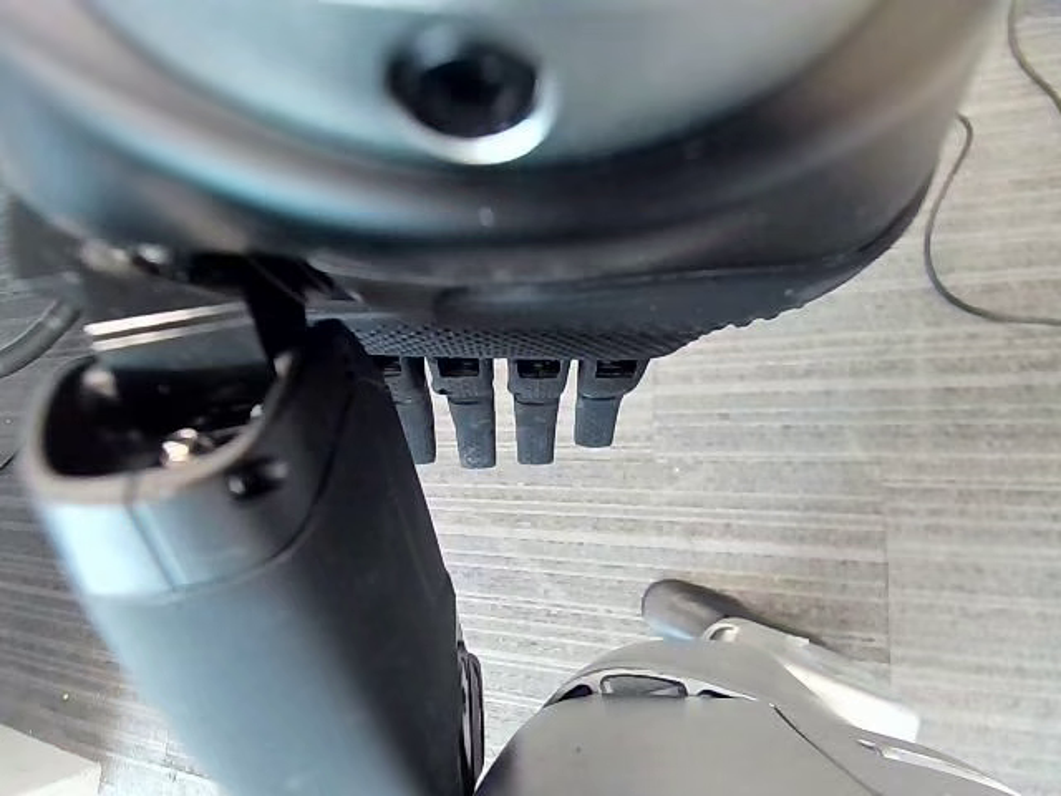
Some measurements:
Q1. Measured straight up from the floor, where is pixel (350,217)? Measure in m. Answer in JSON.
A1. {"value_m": 0.642}

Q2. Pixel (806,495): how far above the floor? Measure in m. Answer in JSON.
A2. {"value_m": 0.000}

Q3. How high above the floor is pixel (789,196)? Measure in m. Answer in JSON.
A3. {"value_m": 0.624}

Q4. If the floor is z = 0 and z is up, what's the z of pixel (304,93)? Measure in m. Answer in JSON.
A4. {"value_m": 0.651}

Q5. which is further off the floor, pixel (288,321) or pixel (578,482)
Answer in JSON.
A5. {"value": "pixel (288,321)"}

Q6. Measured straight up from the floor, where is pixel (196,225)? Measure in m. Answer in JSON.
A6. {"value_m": 0.648}

